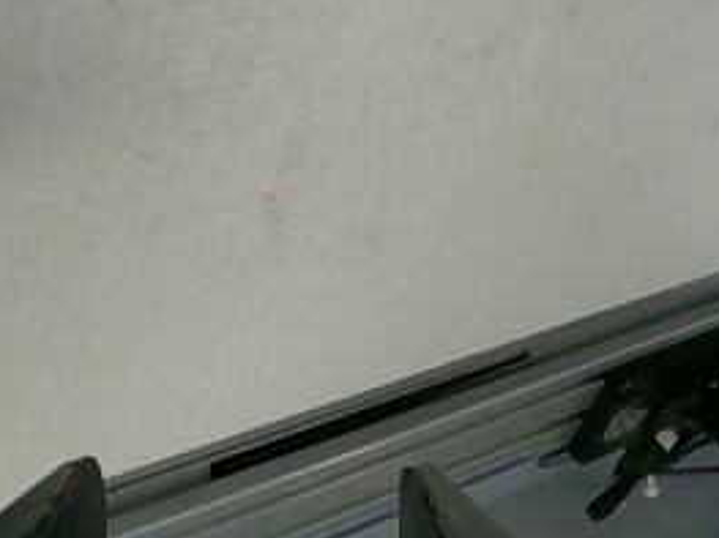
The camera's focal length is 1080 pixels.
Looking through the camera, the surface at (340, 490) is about 443 mm away.
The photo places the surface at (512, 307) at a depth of 417 mm.
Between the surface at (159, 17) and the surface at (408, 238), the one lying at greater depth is the surface at (408, 238).
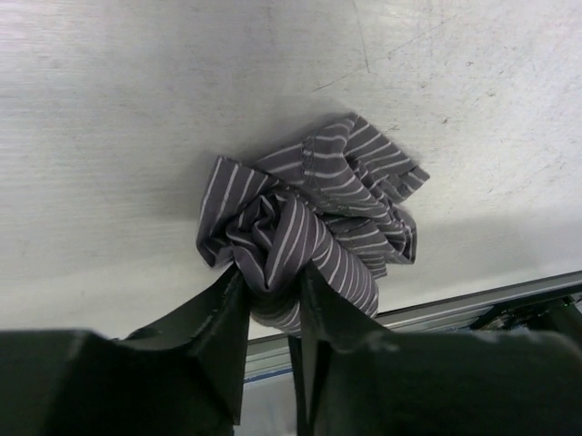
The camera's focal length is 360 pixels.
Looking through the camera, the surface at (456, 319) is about 402 mm away.
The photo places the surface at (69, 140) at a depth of 108 mm.
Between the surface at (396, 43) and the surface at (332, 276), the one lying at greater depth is the surface at (332, 276).
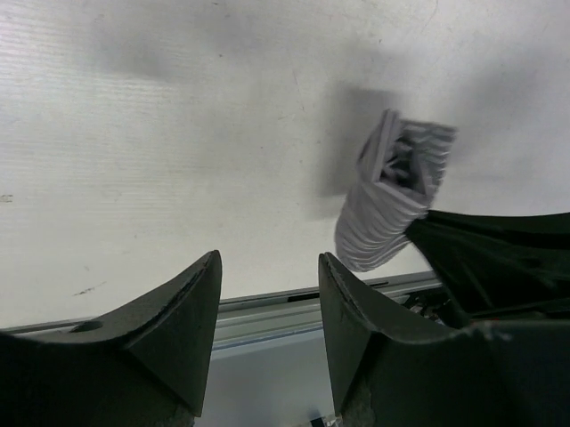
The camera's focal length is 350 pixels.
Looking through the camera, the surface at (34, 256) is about 249 mm away.
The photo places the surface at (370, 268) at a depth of 267 mm.
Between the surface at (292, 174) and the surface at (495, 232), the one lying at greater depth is the surface at (292, 174).
